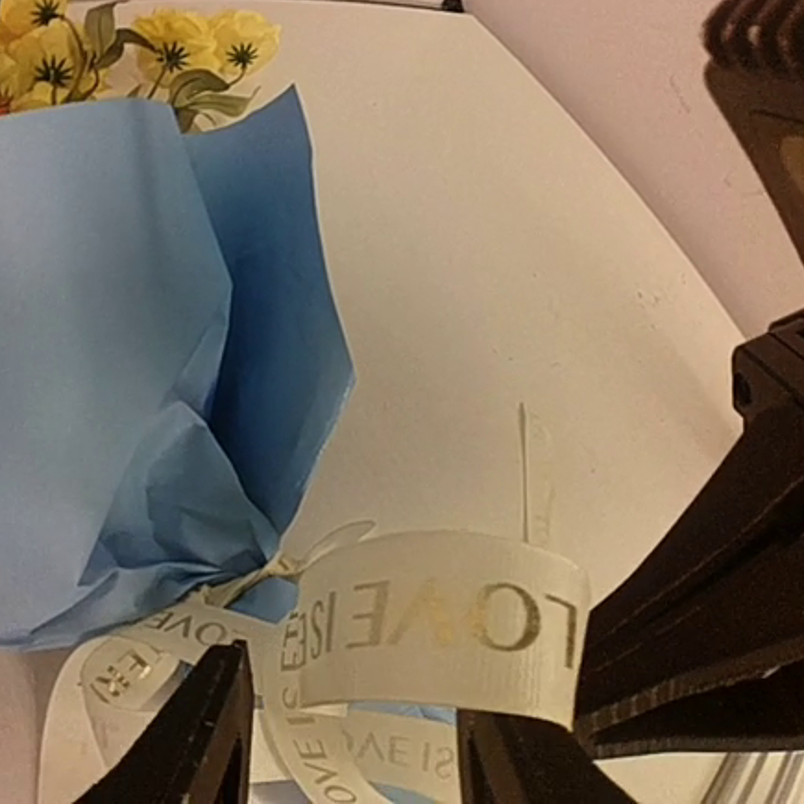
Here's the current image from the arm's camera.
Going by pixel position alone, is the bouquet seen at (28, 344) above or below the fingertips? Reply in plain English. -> The bouquet seen at (28, 344) appears above the fingertips in the picture.
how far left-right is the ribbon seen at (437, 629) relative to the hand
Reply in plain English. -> Probably 0.9 cm to the right.
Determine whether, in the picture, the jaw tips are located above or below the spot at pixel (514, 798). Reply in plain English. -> In the picture, the jaw tips are above the spot at pixel (514, 798).
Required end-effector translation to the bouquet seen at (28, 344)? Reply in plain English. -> Go 8.3 cm to the left, 2.8 cm up and 6.4 cm forward.
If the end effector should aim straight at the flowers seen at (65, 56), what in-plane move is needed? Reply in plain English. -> Translate 17.1 cm to the left and 10.6 cm up.
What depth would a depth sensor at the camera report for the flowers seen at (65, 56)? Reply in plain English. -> About 30.5 cm.
